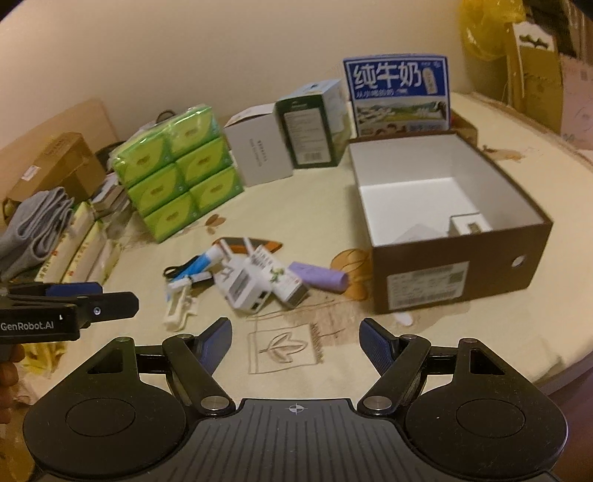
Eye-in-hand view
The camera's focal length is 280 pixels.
Q1. What depth would a depth sensor at the camera report for the white router located at 243,284? Round it. Spell it out.
A1. Fifteen inches

Q2. What depth would a depth sensor at the camera report for the medicine carton located at 285,284? Round it. Spell it out.
A2. Fifteen inches

Q3. What depth would a depth sensor at the camera report for the purple roll located at 319,278? Round it. Spell it out.
A3. Sixteen inches

Q4. What depth would a depth sensor at the camera report for the small white carton located at 469,225? Round it. Spell it out.
A4. Fifteen inches

Q5. What depth would a depth sensor at the camera report for the brown cardboard box located at 460,273? Round it. Spell it out.
A5. Eleven inches

